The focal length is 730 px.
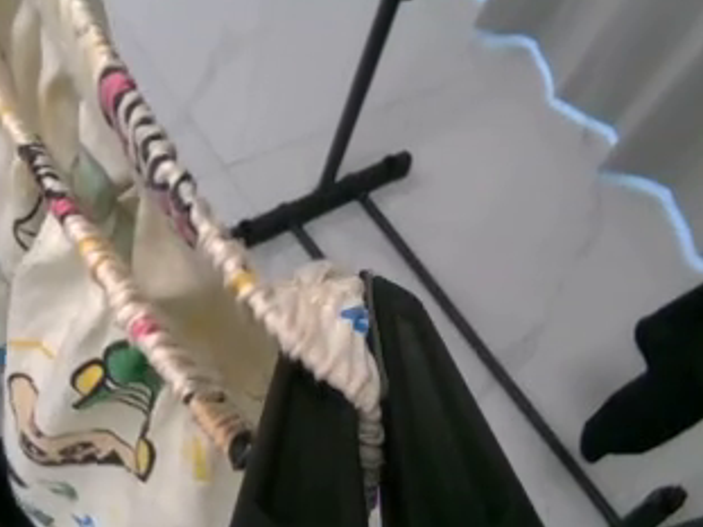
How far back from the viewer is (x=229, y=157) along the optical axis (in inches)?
50.02

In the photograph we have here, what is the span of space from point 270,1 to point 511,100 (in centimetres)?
51.9

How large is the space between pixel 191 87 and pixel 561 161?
710 millimetres

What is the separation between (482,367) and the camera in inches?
46.49

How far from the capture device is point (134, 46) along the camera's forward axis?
1.344 metres

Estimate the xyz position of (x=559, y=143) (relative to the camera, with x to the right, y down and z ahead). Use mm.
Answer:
(394, -229, 1463)

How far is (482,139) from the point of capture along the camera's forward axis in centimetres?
142.8

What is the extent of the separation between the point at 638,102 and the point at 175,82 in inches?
33.35

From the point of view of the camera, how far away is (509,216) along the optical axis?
1.347 meters

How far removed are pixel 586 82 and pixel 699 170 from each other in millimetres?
270

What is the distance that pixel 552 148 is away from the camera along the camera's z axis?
1.452m

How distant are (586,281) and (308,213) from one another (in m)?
0.503

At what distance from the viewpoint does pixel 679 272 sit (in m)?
1.366

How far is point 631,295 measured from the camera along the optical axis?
131.8 centimetres

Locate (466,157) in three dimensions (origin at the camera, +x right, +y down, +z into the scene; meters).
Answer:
(0.207, -0.196, 1.397)

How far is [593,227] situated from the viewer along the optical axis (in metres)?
1.376

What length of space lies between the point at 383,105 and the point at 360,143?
0.109m

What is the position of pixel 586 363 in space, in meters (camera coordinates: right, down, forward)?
(0.382, 0.165, 1.228)
